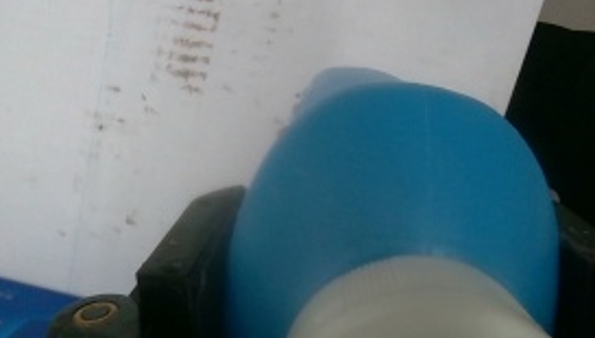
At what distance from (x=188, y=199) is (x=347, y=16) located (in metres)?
0.178

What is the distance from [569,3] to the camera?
3.105 feet

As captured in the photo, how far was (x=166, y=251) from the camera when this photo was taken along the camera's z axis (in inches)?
3.11

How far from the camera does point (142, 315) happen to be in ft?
0.239

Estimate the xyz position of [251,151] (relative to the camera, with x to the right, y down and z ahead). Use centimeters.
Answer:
(-3.3, -1.3, 35.7)

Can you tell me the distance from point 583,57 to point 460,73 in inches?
8.40

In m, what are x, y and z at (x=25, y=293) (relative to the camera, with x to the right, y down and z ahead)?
(-0.212, 0.097, 0.376)

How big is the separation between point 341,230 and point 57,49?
336 millimetres

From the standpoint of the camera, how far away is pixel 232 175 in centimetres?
36.1

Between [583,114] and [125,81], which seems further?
[583,114]

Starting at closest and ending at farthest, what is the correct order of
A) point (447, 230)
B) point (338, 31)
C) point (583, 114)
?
1. point (447, 230)
2. point (338, 31)
3. point (583, 114)

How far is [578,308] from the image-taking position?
0.075 m

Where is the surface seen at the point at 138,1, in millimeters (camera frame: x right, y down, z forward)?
(-109, -115, 337)

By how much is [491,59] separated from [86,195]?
315 millimetres

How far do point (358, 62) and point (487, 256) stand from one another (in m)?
0.281

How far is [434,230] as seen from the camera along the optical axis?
0.070 meters

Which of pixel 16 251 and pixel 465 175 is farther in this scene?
pixel 16 251

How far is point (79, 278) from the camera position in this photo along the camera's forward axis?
38.3cm

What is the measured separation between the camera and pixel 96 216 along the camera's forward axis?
37.0 cm

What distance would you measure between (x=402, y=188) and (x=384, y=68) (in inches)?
10.97

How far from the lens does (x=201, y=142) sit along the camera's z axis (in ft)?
1.163

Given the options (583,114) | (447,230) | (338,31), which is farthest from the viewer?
(583,114)

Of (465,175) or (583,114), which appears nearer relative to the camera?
(465,175)
